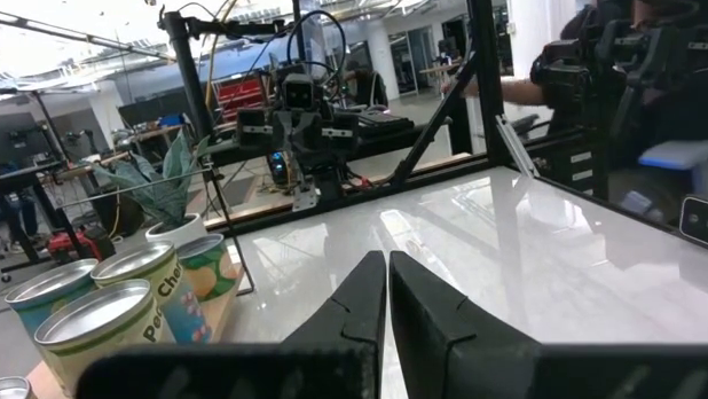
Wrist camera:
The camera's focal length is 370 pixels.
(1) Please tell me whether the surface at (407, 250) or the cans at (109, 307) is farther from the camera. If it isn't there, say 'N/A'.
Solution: The surface at (407, 250).
